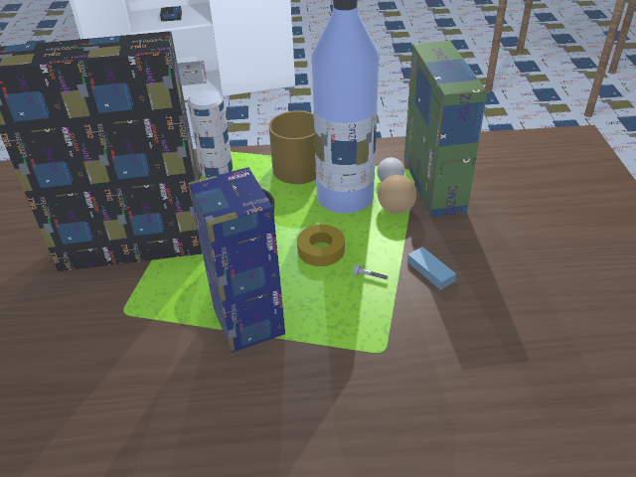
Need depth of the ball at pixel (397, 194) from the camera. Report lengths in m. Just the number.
0.905
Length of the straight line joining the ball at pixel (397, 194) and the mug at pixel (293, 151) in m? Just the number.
0.175
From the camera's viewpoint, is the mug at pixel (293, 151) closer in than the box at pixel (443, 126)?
no
